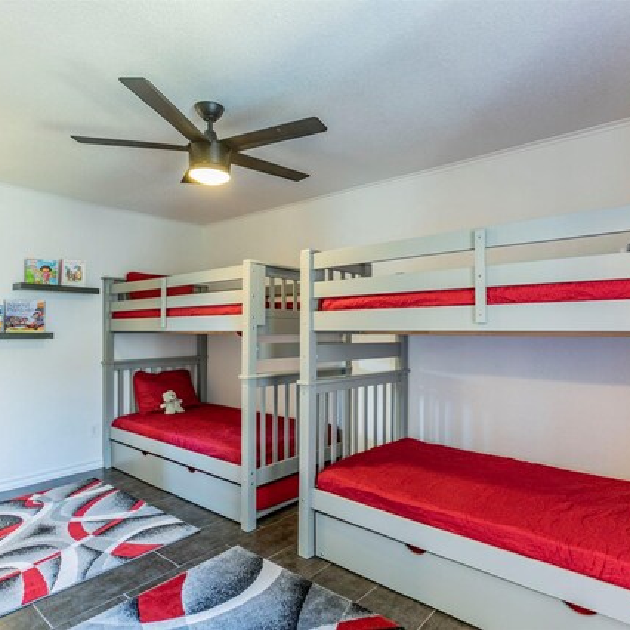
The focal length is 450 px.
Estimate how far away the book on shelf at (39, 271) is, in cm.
376.0
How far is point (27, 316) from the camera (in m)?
3.678
